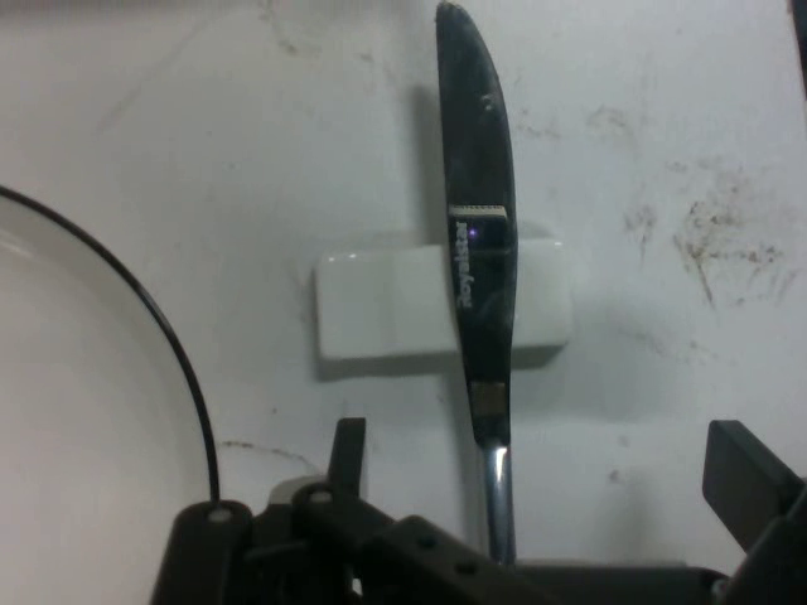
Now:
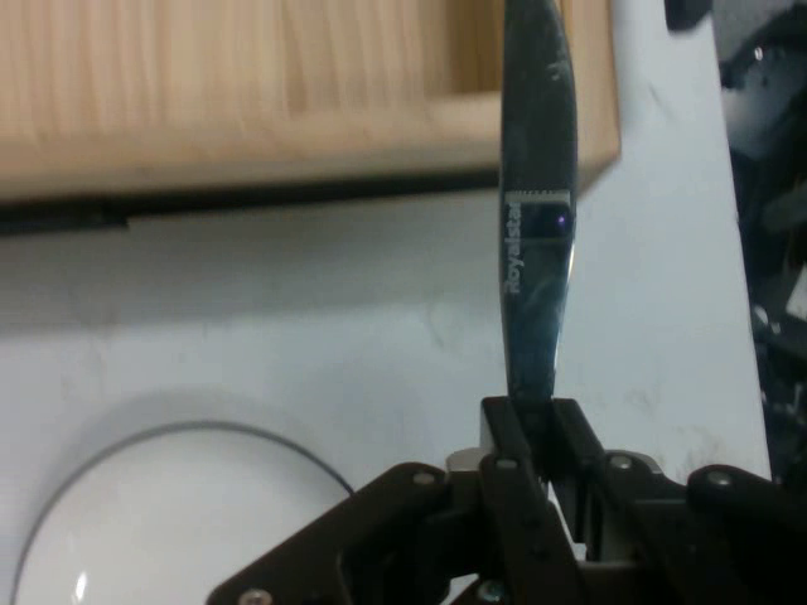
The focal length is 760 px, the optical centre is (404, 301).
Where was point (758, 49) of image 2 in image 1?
out of view
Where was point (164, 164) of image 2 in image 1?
out of view
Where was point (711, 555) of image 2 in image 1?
on the gripper
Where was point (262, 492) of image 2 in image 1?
[3, 302]
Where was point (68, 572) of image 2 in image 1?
out of view
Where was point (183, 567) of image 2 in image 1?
out of view
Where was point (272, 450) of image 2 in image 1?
[15, 234]
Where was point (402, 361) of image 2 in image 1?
[228, 85]
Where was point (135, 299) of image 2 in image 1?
out of view
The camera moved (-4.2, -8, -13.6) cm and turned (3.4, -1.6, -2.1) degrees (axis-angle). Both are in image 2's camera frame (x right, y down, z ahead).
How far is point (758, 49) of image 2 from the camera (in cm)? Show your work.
Match in image 1: out of view, so can't triangulate
Depth by eye ≈ 81.8 cm
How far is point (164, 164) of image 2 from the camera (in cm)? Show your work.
Match in image 1: out of view, so can't triangulate
Depth by eye ≈ 26.6 cm
